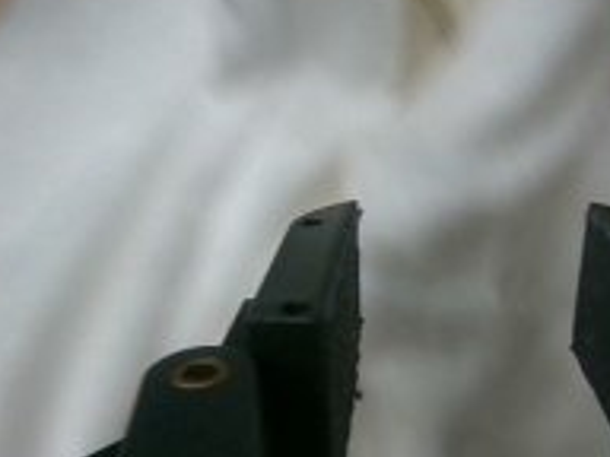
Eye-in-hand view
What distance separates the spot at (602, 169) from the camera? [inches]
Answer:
~9.4 inches
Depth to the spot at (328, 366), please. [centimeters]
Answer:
~7.7 centimeters
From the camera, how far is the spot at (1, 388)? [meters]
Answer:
~0.246 meters
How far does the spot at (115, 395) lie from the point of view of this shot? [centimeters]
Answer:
~23.4 centimeters
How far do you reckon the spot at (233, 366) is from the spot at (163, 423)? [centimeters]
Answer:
~1.0 centimeters
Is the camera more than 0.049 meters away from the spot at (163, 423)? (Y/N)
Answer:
Y
